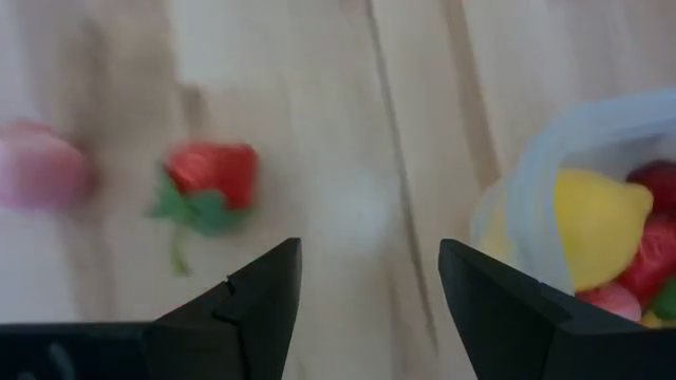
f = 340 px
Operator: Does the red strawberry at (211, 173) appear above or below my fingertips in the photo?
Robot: above
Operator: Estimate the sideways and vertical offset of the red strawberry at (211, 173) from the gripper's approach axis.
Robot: left by 5.3 cm, up by 2.3 cm
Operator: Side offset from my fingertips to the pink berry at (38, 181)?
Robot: left by 10.9 cm
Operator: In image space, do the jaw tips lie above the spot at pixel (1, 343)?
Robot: yes
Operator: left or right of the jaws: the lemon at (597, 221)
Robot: right
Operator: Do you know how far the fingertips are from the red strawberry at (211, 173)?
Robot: around 5.9 cm
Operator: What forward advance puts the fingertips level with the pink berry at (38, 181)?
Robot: around 0.8 cm
